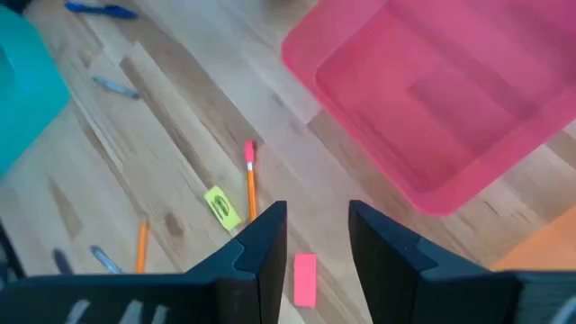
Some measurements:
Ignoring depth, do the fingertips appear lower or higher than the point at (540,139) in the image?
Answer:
Lower
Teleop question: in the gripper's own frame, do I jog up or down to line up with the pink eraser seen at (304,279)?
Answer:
Down
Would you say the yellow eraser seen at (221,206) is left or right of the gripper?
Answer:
Left
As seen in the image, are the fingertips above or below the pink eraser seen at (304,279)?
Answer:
Above
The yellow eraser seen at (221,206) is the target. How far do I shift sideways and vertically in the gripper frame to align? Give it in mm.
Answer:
Left: 90 millimeters / down: 105 millimeters
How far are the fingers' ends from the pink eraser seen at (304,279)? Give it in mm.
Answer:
Approximately 206 millimeters
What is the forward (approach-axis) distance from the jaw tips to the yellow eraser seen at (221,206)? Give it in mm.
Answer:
Approximately 193 millimeters
